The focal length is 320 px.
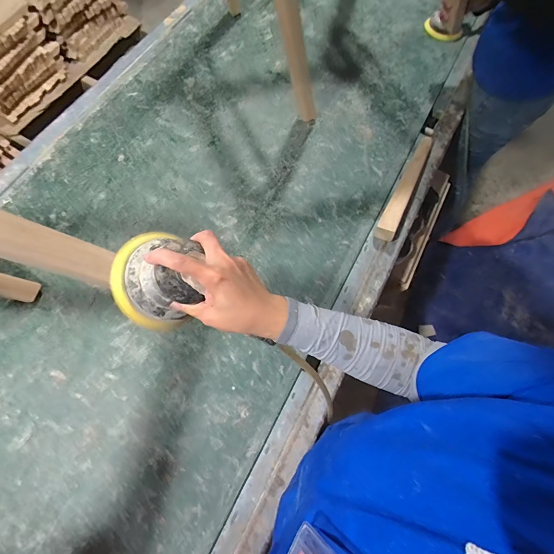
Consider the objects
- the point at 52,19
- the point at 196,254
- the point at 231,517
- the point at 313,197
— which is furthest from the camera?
the point at 52,19

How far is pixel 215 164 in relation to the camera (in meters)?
0.812

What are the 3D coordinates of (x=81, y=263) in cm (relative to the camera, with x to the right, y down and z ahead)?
(-20.8, -1.4, 33.7)

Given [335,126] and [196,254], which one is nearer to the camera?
[196,254]

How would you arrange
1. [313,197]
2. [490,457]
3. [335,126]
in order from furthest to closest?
[335,126] > [313,197] > [490,457]

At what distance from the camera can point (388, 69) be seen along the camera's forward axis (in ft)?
3.220

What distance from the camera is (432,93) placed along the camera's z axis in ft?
3.167

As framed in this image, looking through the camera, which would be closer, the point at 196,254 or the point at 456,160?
the point at 196,254

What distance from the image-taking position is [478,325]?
5.235ft

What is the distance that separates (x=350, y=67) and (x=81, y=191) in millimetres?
860

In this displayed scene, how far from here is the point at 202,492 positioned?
0.563 m

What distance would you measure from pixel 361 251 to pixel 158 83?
0.764 m

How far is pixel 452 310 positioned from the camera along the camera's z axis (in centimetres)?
155.5

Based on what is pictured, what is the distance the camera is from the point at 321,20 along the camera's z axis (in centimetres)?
105.5

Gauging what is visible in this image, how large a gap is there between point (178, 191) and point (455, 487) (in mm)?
761

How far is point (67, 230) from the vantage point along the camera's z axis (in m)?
0.744

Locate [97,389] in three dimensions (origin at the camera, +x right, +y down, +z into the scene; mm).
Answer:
(-350, 220, 617)

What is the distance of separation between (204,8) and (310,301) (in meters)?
1.068

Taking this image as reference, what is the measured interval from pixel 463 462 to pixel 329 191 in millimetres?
681

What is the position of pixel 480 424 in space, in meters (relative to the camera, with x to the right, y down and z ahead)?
(0.137, 0.100, 0.214)

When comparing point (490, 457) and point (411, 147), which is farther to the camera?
point (411, 147)

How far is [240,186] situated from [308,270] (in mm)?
276

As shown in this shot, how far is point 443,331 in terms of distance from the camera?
4.955 feet
